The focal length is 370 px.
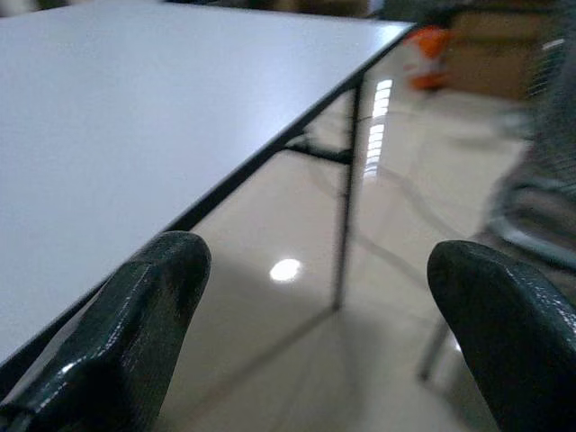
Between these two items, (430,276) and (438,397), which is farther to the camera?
(438,397)

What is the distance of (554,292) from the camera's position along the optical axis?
0.068 metres

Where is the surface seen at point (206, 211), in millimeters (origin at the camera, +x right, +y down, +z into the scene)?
(-63, -2, 273)

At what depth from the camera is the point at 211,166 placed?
0.295 meters

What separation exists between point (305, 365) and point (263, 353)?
0.356 feet

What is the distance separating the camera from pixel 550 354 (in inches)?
2.41

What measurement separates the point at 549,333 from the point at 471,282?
2.3 centimetres

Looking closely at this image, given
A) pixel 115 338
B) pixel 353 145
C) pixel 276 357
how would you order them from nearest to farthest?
1. pixel 115 338
2. pixel 353 145
3. pixel 276 357

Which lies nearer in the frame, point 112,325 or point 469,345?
point 112,325

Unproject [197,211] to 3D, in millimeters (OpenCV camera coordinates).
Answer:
(-67, -2, 264)

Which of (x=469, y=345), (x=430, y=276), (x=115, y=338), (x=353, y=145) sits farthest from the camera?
(x=353, y=145)

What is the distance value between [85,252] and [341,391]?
76.7 centimetres

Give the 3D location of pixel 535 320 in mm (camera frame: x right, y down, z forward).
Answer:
(43, 19, 64)

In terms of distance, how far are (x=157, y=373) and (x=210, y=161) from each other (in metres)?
0.245

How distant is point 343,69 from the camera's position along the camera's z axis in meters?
0.441

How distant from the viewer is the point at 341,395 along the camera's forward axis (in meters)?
0.838

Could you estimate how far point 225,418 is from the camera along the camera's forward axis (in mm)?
802

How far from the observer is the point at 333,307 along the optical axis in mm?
1003

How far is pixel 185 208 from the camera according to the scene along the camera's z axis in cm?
25.6

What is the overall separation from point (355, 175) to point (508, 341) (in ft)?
2.326

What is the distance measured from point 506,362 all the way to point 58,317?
0.204 meters

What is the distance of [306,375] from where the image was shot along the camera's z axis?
2.847ft
